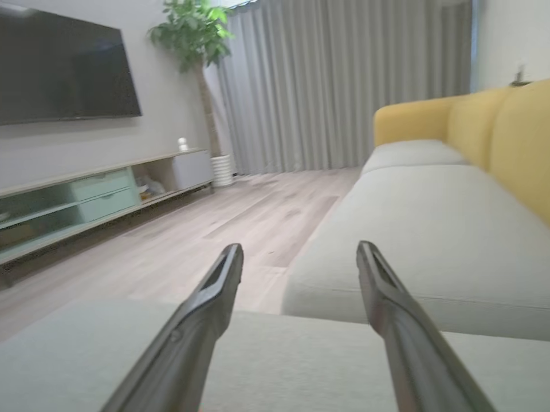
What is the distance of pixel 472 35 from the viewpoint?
2.738m

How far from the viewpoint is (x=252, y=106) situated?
3.895 meters

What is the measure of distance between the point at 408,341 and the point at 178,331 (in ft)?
0.185

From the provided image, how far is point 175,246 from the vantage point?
1.801m

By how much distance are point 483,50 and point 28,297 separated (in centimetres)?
371.5

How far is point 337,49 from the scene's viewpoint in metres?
3.288

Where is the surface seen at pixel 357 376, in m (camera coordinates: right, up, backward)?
(0.082, -0.171, -0.262)

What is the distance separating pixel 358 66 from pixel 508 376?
3.559 m

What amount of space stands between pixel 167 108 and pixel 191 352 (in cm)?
340.1

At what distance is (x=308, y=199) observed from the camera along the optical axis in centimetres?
239.0

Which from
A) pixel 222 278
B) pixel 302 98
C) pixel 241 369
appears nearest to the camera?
pixel 222 278

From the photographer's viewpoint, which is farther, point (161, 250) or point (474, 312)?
point (161, 250)

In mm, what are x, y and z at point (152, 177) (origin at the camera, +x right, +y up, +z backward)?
(-1174, 273, -2828)

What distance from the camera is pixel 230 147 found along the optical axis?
13.447 feet

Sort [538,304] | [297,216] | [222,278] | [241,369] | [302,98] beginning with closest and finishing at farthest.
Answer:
[222,278], [241,369], [538,304], [297,216], [302,98]

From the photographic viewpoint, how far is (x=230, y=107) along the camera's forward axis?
4.030 metres

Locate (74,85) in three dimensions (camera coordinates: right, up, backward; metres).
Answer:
(-1.460, 0.876, -2.182)

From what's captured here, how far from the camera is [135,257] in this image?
171.5 cm

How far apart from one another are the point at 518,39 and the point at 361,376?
2305mm

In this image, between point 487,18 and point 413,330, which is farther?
point 487,18

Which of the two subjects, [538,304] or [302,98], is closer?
[538,304]

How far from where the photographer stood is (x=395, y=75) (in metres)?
3.122

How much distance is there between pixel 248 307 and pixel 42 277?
4.514ft
